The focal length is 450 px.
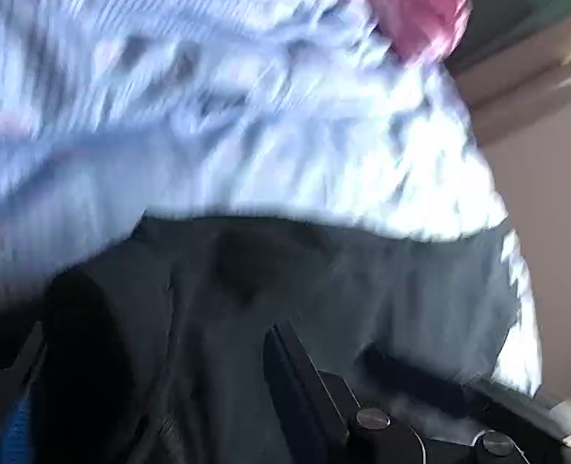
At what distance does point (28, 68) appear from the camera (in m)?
0.17

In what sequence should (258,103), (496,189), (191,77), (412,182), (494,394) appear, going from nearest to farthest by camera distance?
1. (494,394)
2. (191,77)
3. (258,103)
4. (412,182)
5. (496,189)

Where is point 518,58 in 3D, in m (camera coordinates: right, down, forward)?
(0.944, -0.632, 1.473)

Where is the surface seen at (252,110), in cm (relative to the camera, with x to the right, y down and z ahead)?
(-2.2, -8.7, 31.3)

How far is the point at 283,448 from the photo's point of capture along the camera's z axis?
0.22 meters

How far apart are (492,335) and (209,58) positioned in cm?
60.5

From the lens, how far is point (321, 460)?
8.2cm

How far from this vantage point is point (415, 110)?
25.55 inches

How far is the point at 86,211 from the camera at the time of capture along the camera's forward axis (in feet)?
0.65

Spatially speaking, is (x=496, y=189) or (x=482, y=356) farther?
(x=496, y=189)

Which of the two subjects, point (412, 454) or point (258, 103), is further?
point (258, 103)

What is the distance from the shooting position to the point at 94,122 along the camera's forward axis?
0.691ft

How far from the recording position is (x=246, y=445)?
7.75 inches

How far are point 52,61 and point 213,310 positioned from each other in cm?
14.2

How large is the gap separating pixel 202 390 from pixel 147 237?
0.235 feet

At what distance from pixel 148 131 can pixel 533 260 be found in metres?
1.79

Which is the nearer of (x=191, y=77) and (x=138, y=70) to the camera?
(x=138, y=70)

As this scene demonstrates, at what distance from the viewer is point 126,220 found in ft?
0.71

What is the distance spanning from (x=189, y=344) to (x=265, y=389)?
0.06 m

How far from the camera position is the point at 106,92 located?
21.0 centimetres

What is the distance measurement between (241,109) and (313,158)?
0.08 m

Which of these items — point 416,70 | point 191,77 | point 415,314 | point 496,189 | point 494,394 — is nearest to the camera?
point 494,394

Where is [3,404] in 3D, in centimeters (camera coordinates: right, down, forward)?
(-5.6, 3.7, 7.4)
